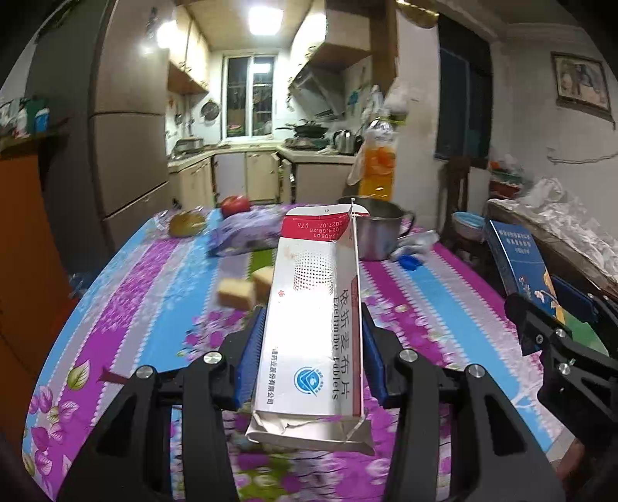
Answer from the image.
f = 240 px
camera to the white-and-red tablet box distance pls
Roughly is fine. Answer in a sentence.
Answer:
The distance from the camera to the white-and-red tablet box is 10cm.
Depth reading at pixel (369,78)? Roughly is fine. Answer in a sentence.
Answer:
Measured from the camera, pixel (369,78) is 139cm away.
